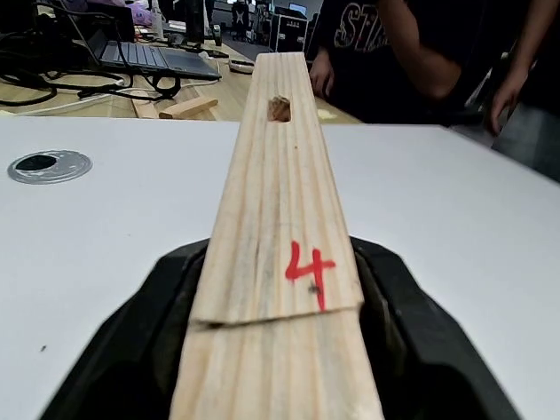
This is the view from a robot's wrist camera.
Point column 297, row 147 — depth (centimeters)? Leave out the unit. 10.6
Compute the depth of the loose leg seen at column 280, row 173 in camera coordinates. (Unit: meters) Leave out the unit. 0.096
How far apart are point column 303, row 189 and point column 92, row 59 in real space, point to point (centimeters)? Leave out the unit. 65.4
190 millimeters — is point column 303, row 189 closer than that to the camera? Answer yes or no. Yes
